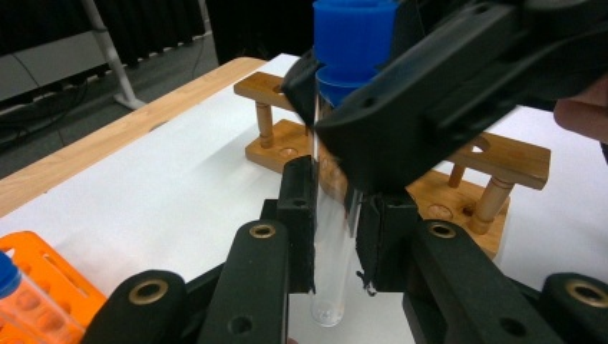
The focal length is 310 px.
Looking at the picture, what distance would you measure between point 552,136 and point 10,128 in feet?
6.892

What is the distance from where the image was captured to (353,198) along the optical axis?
0.241 feet

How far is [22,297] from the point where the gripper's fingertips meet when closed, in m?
0.127

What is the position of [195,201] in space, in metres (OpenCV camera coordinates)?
(-0.100, 0.027, 0.288)

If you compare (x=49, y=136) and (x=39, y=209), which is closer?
(x=39, y=209)

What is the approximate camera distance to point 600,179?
0.299 m

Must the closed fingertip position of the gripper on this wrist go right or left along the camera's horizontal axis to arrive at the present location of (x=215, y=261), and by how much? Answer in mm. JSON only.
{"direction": "left", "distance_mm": 78}

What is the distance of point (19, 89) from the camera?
1302mm

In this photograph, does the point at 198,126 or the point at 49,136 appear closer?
the point at 198,126

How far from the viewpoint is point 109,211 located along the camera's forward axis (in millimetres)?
281

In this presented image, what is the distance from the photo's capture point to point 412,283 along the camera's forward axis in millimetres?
72

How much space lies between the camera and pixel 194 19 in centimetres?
231.0

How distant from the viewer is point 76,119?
159.1 cm

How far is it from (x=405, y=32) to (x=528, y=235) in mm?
243

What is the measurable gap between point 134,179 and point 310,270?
28.8 centimetres

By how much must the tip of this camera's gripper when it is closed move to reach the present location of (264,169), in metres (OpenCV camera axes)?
(-0.050, -0.010, 0.205)

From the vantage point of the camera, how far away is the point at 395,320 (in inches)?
8.00

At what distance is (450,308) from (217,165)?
0.298 meters

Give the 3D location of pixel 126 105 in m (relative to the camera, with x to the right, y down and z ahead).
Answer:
(-0.942, -0.358, 1.645)

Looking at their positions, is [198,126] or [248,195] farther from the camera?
[198,126]

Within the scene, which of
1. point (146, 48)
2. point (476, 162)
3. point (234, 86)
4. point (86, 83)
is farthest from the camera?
point (146, 48)

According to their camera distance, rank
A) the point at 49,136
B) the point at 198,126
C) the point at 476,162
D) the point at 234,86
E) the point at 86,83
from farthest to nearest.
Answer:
the point at 86,83 > the point at 49,136 > the point at 198,126 > the point at 234,86 > the point at 476,162

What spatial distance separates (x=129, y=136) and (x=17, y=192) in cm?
12.8

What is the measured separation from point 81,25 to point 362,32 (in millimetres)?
2269

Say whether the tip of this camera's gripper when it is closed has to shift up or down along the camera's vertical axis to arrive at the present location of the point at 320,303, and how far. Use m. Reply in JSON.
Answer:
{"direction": "down", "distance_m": 0.034}

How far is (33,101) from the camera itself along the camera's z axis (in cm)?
170.1

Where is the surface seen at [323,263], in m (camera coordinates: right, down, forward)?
(0.005, 0.026, 0.089)
